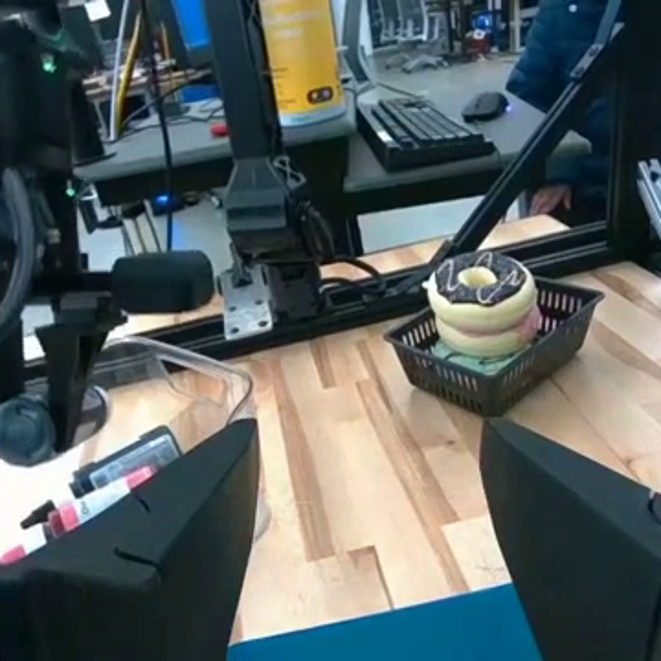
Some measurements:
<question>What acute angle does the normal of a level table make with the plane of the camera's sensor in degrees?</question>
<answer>29</answer>
